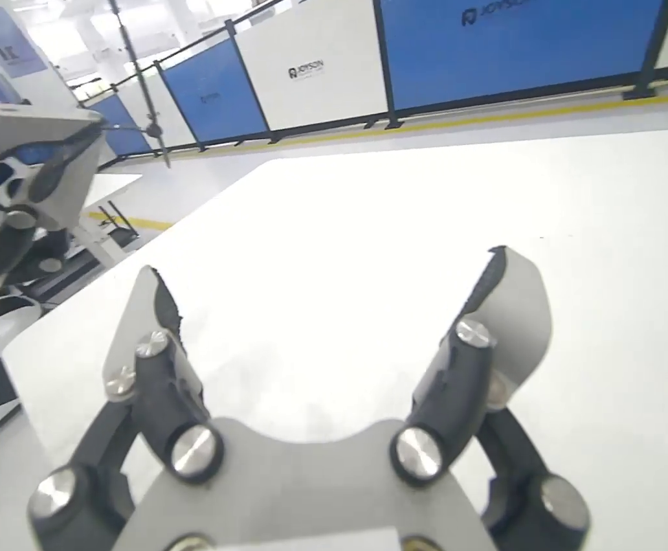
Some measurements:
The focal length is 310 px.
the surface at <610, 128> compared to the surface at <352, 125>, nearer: surface at <610, 128>
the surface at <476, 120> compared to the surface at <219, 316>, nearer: surface at <219, 316>
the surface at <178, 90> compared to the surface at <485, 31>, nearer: surface at <485, 31>
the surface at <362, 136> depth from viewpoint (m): 2.3
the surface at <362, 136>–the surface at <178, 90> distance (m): 2.2
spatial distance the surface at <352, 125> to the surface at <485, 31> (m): 1.1
